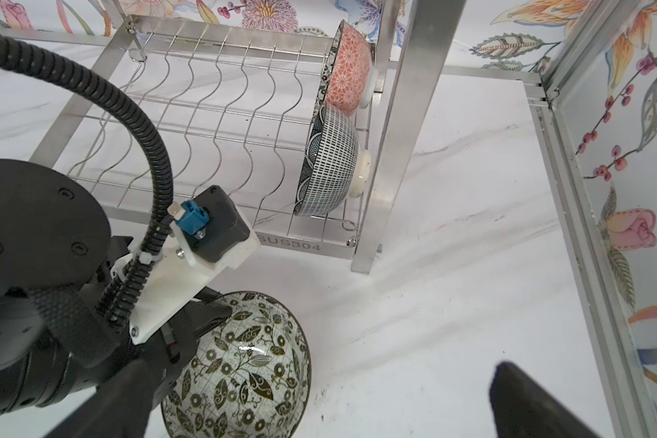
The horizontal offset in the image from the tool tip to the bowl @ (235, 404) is 3 inches to the left.
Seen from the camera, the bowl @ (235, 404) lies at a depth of 12 inches.
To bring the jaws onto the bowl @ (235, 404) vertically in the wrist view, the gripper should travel 8 inches down.
